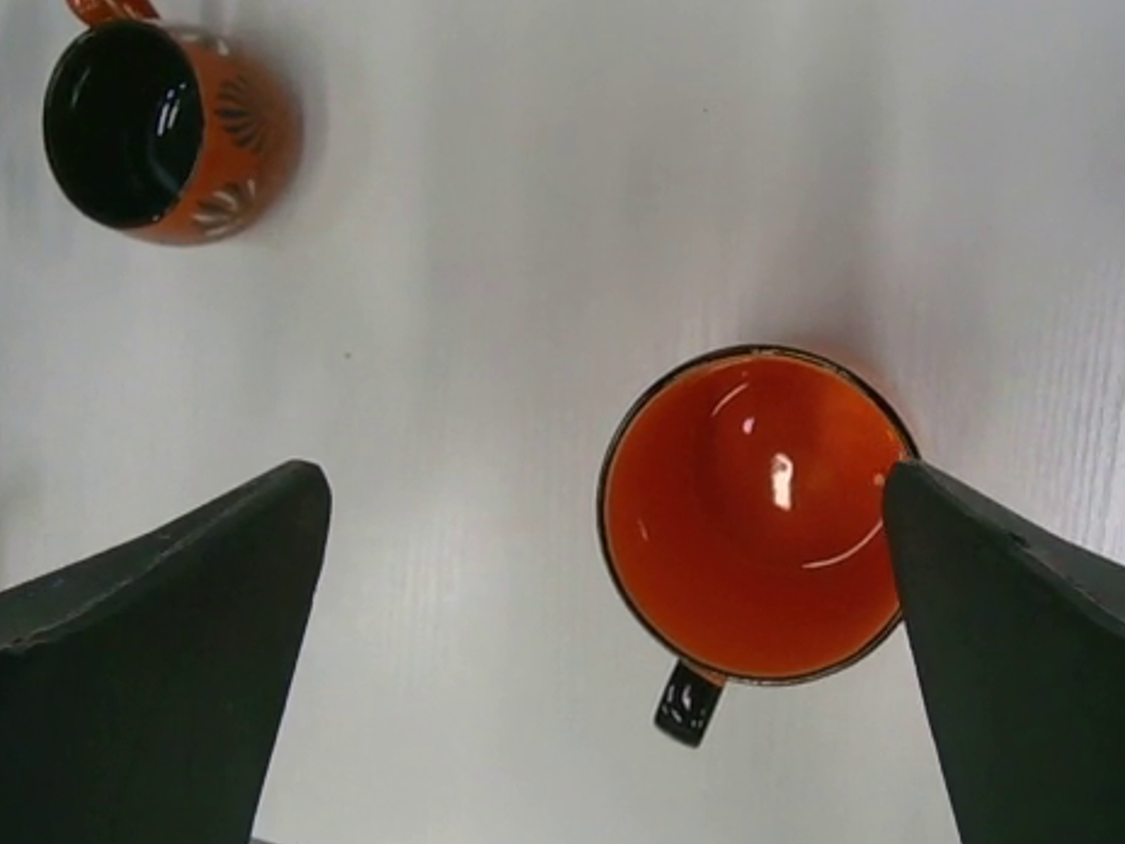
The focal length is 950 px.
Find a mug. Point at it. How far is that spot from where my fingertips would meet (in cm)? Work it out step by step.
Where the fingertips would meet: at (601, 476), depth: about 14.9 cm
Mug: at (170, 132), depth: about 37.3 cm
Ahead = object depth - fingertip depth = 37.3 - 14.9 = 22.4 cm
Right of the fingertips: about -17.6 cm
Down from the fingertips: about -10.5 cm
Distance = sqrt(ahead^2 + right^2 + down^2) = sqrt(22.4^2 + (-17.6)^2 + (-10.5)^2) = 30.4 cm
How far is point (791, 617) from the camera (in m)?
0.273
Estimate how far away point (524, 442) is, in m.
0.355
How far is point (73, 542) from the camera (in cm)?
42.2
